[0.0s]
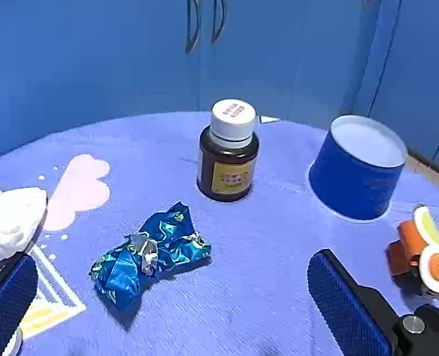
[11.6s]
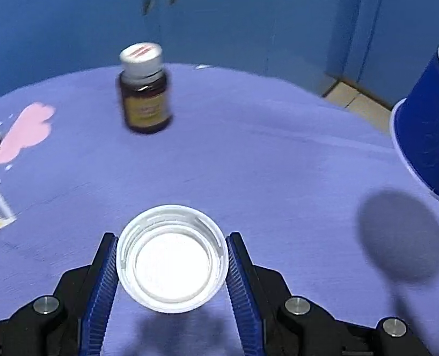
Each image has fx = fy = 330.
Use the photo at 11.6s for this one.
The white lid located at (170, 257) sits 11.7 centimeters from the camera.
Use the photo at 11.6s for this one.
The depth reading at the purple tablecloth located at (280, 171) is 25.9 centimeters.
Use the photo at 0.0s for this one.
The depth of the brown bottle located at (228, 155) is 22.6 centimeters.
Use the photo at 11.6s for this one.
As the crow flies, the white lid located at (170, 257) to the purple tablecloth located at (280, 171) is 16.0 centimeters.
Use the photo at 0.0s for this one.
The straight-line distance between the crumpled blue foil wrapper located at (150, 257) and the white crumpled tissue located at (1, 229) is 10.1 centimeters.
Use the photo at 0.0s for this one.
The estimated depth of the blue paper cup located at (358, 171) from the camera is 23.0 centimeters.
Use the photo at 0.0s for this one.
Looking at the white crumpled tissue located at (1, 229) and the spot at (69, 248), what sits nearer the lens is the white crumpled tissue located at (1, 229).
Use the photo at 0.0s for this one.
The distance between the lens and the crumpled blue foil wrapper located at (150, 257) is 18.1 centimeters.
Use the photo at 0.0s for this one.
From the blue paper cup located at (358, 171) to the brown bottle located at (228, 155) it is 9.8 centimeters.
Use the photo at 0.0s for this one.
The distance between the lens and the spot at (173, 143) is 30.2 centimeters.
